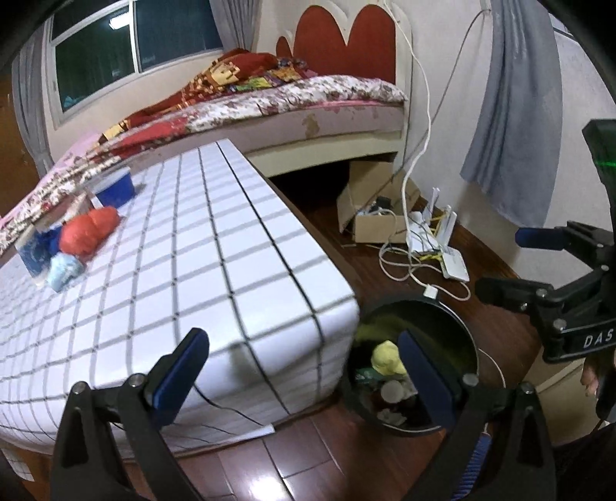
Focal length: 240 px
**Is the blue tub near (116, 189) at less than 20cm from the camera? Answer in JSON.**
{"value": false}

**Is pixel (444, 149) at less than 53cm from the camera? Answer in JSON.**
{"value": false}

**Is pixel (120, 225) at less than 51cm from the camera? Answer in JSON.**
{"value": true}

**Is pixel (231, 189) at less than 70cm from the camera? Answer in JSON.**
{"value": true}

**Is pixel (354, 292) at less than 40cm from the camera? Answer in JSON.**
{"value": true}

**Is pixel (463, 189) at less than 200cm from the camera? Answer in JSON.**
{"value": true}

